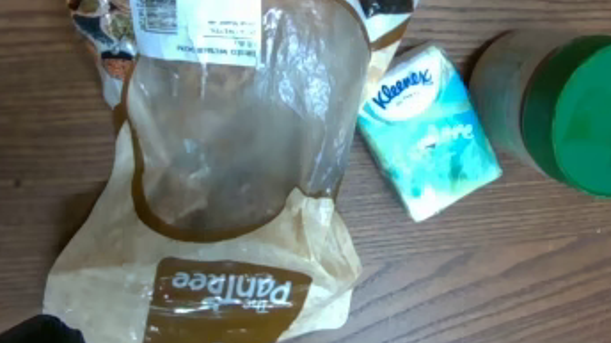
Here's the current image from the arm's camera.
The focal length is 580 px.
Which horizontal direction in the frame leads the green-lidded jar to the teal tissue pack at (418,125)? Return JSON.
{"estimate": "left"}
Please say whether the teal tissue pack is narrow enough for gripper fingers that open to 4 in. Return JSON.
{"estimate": true}
